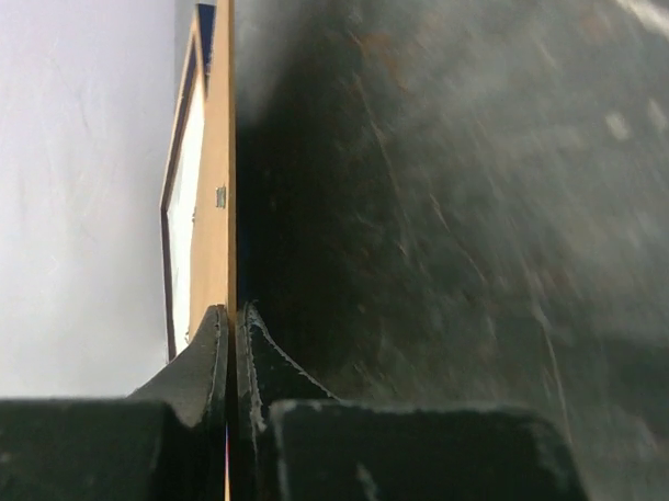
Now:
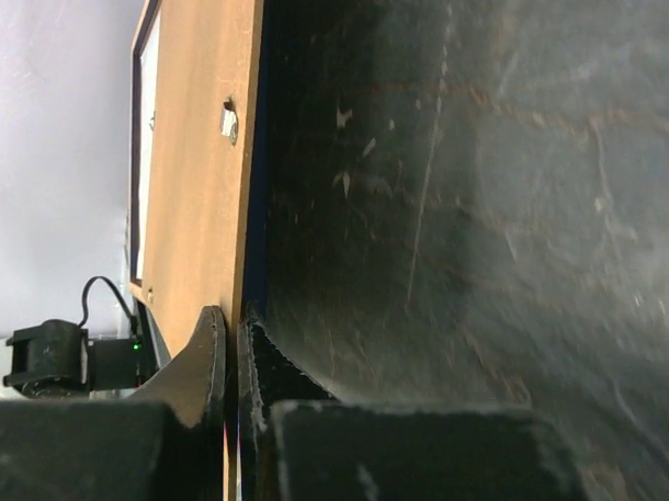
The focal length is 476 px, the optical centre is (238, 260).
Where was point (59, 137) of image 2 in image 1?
[107, 284]
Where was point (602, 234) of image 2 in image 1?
[339, 158]
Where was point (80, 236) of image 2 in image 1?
[126, 369]
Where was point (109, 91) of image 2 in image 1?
[144, 243]
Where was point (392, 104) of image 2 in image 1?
[281, 154]
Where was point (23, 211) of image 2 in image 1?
[77, 350]
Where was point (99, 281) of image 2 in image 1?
hidden
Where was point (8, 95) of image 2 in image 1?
[67, 255]
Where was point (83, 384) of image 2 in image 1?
hidden
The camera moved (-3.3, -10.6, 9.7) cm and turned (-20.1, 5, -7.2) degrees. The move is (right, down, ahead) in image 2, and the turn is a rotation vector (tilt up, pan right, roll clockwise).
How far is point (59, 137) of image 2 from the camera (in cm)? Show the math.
Same point in image 1: (107, 284)
Lens distortion: small
Without the rotation = (107, 284) rotated by (20.1, -5, 7.2) degrees = (61, 90)
Disparity in y = 90 - 137 = -47 px
Pixels from centre = 90 - 260 = -170 px
Depth = (focal length · move down - pixels from centre · move ahead) / disparity = (476 · (-10.6) - (-170) · 9.7) / (-47) = (-5045.6 - (-1649)) / (-47) = -3396.6 / (-47) = 72.3 cm
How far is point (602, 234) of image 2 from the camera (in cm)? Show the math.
Same point in image 1: (339, 158)
Lens distortion: small
Without the rotation = (339, 158) rotated by (20.1, -5, 7.2) degrees = (332, -22)
Disparity in x = 332 - 602 = -270 px
Pixels from centre = 332 - 238 = 94 px
Depth = (focal length · move right - pixels from centre · move ahead) / disparity = (476 · (-3.3) - 94 · 9.7) / (-270) = (-1570.8 - 911.8) / (-270) = -2482.6 / (-270) = 9.2 cm
